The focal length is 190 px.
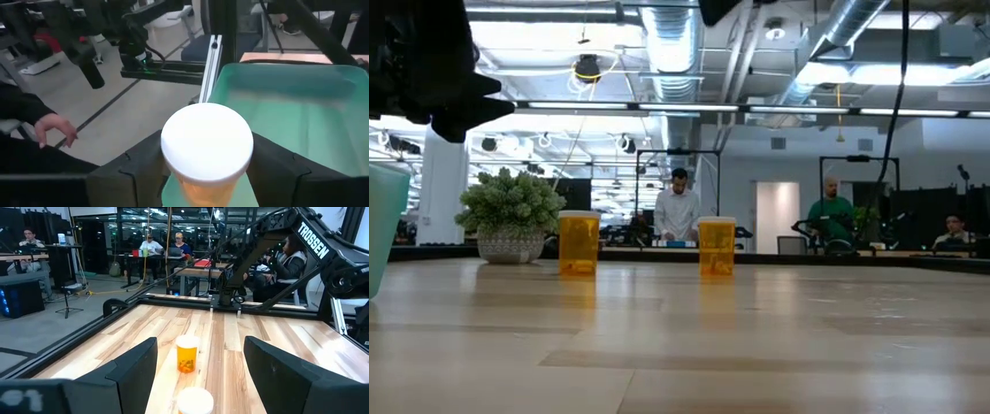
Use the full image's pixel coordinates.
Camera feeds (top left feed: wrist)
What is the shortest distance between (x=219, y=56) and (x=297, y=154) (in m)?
0.270

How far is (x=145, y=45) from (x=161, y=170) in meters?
0.419

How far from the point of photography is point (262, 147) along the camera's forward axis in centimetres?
8.0

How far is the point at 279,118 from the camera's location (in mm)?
287

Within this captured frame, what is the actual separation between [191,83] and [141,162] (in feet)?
1.183

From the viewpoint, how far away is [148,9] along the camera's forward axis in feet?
1.570

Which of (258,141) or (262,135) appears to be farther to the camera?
(262,135)

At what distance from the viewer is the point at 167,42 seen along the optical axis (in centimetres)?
292.5

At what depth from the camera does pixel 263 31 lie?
1330 millimetres

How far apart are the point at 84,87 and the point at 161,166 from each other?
247.2 centimetres

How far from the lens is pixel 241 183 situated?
0.708 ft

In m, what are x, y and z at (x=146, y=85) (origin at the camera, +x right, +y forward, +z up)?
(-0.428, 2.040, 0.210)

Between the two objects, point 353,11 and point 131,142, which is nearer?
point 353,11

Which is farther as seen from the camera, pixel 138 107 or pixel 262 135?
pixel 138 107

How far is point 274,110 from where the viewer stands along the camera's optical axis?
0.991 ft

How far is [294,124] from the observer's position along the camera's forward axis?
0.893 feet

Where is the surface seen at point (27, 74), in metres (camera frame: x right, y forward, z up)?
(-2.474, 2.881, 0.463)
